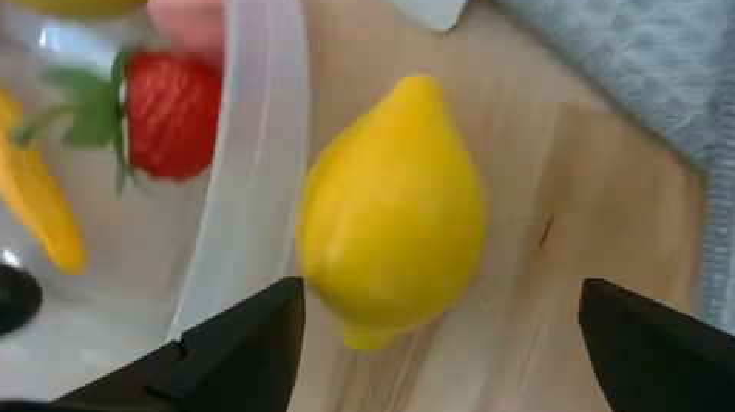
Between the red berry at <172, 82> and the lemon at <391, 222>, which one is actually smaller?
The red berry
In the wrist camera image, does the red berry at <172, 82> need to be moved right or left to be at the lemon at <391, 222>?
Right
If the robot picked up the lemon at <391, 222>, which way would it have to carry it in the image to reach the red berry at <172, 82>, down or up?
Up
